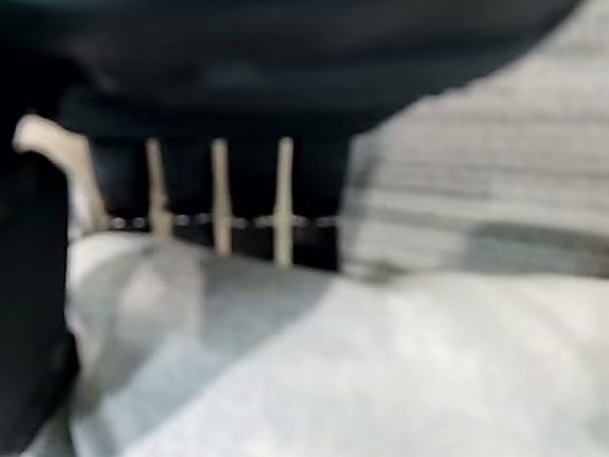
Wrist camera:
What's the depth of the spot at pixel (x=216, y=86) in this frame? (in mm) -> 64 mm
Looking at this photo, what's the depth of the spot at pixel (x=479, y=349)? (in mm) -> 122 mm
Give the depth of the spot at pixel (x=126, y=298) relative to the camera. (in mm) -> 121 mm
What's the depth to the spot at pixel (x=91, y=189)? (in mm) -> 122 mm
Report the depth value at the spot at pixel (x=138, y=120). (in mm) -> 73 mm
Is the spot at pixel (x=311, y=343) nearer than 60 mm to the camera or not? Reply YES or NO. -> NO
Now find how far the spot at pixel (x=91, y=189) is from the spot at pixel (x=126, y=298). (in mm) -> 34 mm
